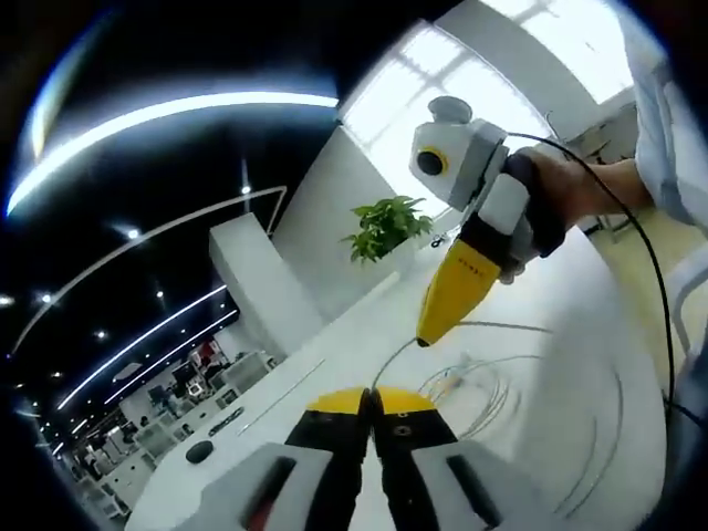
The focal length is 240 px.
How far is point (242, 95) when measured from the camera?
1209 millimetres

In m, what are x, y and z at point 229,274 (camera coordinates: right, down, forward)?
(-1.746, -0.061, 2.642)

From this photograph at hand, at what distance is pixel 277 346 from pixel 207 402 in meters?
1.146

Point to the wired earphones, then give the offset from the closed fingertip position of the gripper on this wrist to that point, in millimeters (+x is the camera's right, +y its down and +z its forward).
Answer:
(465, 381), offset (80, 29, 35)

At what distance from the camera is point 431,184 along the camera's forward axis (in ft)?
0.562

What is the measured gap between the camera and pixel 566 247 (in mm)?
211

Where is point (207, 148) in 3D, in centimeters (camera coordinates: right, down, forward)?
(-164.4, -135.6, 173.1)

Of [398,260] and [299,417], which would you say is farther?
[398,260]

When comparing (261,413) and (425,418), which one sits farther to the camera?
(261,413)

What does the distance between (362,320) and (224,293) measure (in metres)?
5.212

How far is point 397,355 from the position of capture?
0.293 m

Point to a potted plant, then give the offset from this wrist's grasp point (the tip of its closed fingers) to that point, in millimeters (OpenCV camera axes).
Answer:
(383, 226), offset (70, -260, 778)

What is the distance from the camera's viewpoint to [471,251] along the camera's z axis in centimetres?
9.7

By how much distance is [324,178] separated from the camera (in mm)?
2966

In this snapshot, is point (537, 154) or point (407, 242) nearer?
point (537, 154)

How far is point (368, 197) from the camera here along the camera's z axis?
2.719 m

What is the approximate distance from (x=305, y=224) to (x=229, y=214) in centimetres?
121.9

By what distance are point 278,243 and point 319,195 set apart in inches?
60.09

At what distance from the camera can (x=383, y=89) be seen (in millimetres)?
1999
